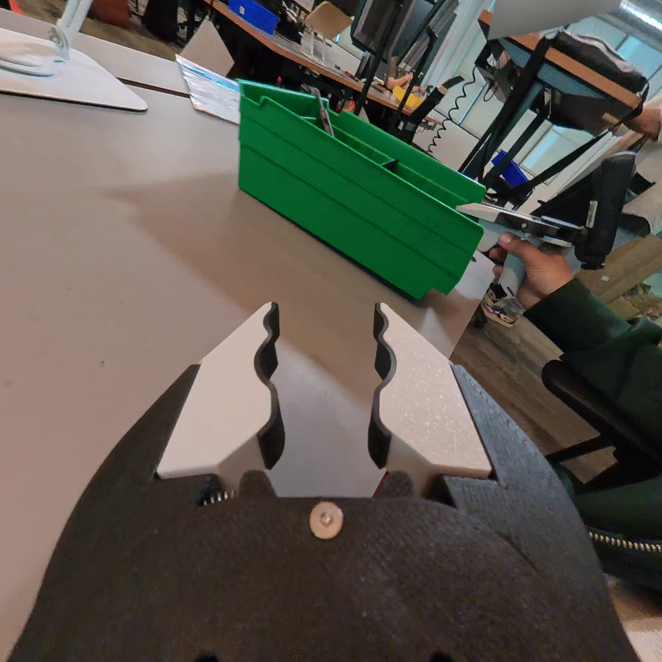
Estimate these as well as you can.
Operator: Taking depth into account, what's the distance between point x=346, y=104 and point x=170, y=43?
Robot: 223.6 cm
Operator: Taking depth into account, what's the distance between point x=480, y=451 and point x=3, y=619?
Robot: 16.1 cm
Operator: Taking depth into account, what's the distance between point x=184, y=273 and point x=168, y=159?
Robot: 19.5 cm
Operator: How far does the camera sit from point x=78, y=597?
Robot: 4.4 cm
Operator: Depth check: which is nearer the camera, point x=480, y=451 or point x=168, y=159?
Robot: Point x=480, y=451
Operator: If I'm looking through this camera, how far away is point x=170, y=43?
Robot: 335.0 cm
